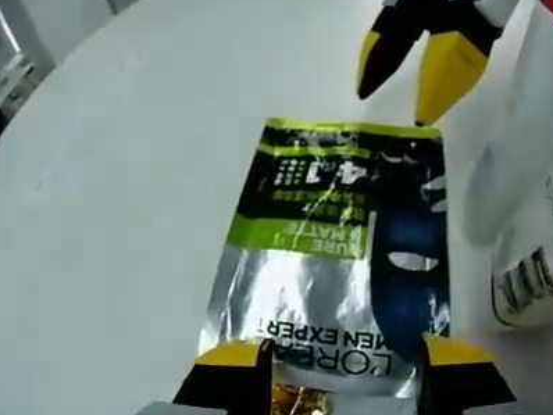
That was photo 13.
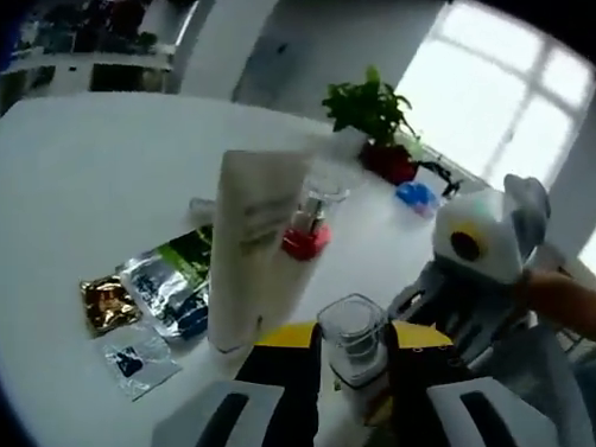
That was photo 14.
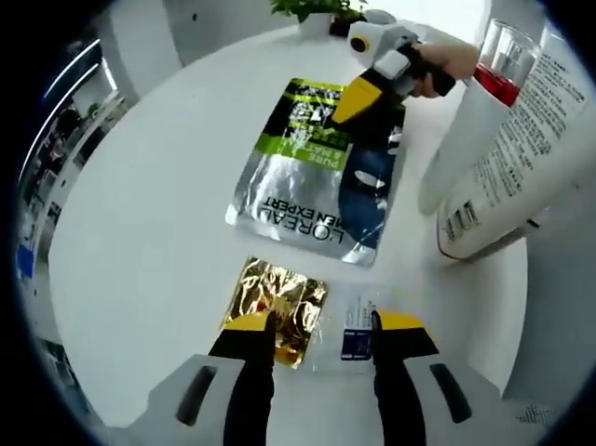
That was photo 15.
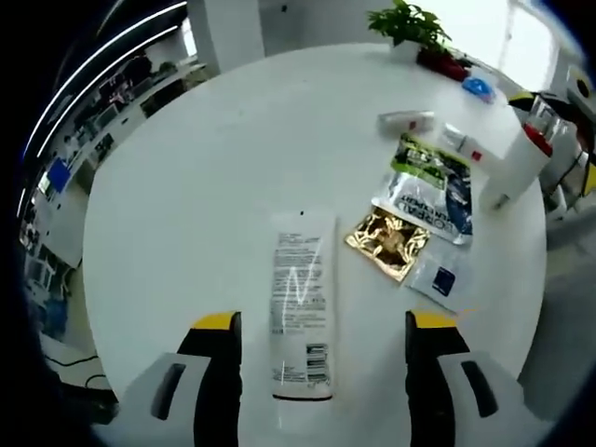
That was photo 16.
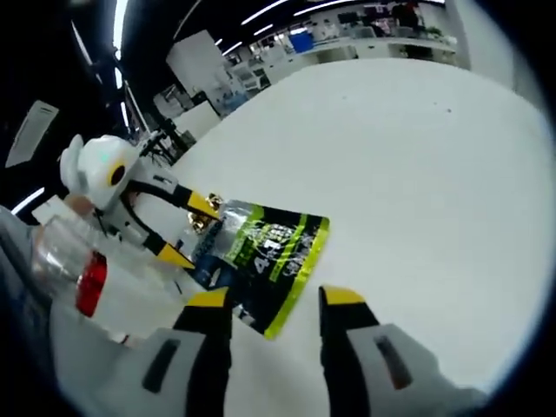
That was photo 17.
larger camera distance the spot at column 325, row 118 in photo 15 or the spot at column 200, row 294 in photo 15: The spot at column 325, row 118 in photo 15.
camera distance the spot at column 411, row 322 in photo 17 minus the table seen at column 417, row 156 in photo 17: -8 centimetres.
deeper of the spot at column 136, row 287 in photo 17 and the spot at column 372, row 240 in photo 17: The spot at column 136, row 287 in photo 17.
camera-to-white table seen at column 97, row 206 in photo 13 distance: 21 centimetres.
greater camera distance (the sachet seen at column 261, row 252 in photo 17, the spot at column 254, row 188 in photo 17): The spot at column 254, row 188 in photo 17.
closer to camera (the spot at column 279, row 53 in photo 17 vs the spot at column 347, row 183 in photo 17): The spot at column 347, row 183 in photo 17.
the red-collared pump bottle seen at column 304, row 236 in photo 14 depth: 17 centimetres.
